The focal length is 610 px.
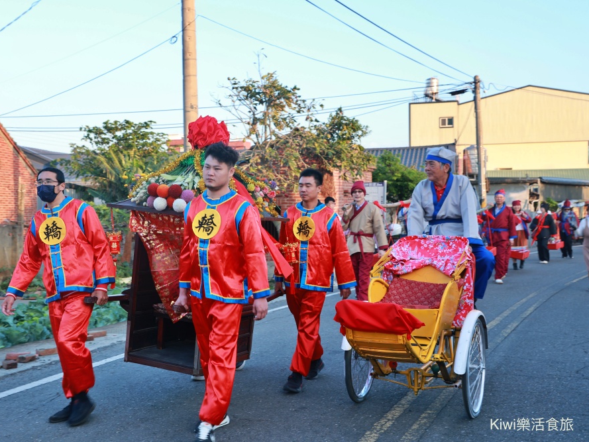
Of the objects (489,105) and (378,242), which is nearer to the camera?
(378,242)

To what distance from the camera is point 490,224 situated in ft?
45.2

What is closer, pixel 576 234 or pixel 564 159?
pixel 576 234

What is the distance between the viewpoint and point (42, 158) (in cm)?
2843

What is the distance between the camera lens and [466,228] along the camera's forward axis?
206 inches

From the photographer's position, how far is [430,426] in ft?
14.2

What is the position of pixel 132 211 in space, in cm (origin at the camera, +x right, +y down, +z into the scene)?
(-134, -8, 503)

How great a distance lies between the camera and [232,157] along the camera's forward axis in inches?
167

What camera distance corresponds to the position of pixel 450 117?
46.7 metres

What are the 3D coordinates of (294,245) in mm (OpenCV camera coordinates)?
(-1, 222, 5517)

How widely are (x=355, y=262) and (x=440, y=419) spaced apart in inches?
153

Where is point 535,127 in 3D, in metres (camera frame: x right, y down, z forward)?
(18.73, -7.26, 47.65)

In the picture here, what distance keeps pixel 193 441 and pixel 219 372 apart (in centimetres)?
49

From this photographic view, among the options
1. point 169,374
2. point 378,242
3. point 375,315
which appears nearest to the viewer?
point 375,315

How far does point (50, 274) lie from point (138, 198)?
2.96ft

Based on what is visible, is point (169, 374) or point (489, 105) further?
point (489, 105)

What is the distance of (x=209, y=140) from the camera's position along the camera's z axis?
191 inches

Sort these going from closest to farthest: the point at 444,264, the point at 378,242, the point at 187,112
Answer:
1. the point at 444,264
2. the point at 378,242
3. the point at 187,112

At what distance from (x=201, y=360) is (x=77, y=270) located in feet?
3.70

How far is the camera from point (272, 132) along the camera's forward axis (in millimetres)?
14359

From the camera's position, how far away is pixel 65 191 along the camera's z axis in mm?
20564

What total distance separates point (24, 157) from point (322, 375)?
55.6ft

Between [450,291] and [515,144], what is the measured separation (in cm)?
4695
